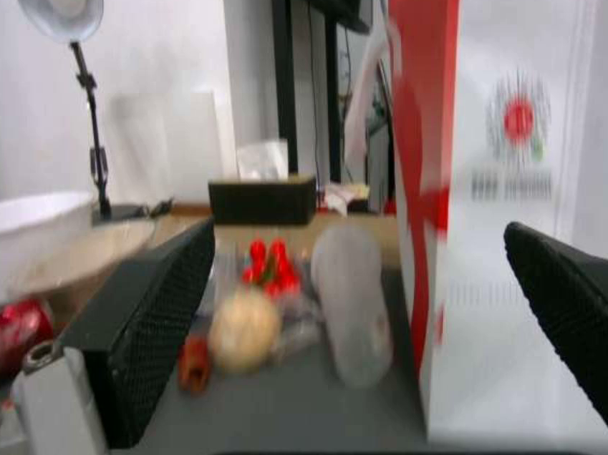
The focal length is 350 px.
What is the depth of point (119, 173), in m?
0.99
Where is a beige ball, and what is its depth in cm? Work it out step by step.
Position in the image: (245, 326)
Edge pixels: (214, 316), (271, 346)
Apparent size = √((271 - 214)² + (346 - 316)²) = 64 px
Physical size ≈ 6.5 cm
Distance = focal length · physical size / apparent size = 350 · 6.5 / 64 = 35.5 cm
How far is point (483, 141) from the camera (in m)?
0.23
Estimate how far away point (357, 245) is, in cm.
42.5
